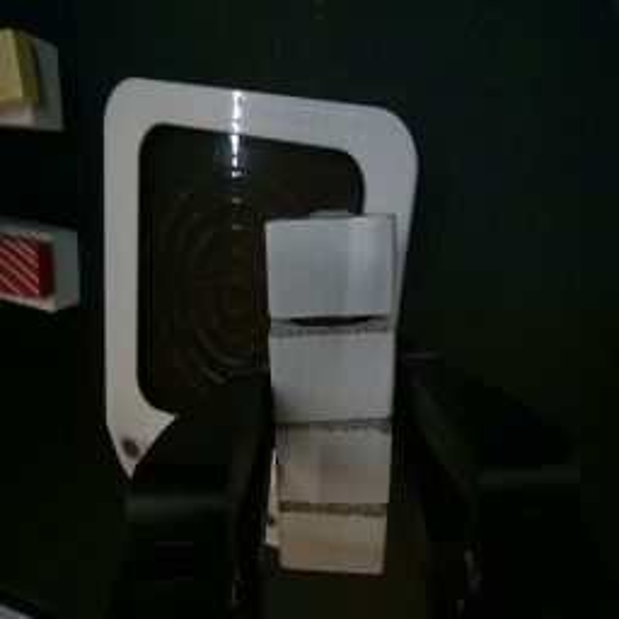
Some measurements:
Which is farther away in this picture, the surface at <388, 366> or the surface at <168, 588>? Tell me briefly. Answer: The farther one is the surface at <388, 366>.
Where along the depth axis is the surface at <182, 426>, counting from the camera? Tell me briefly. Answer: Estimated at 9 cm.
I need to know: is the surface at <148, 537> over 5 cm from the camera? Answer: yes
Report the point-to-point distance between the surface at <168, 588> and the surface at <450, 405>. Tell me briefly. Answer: About 7 cm.
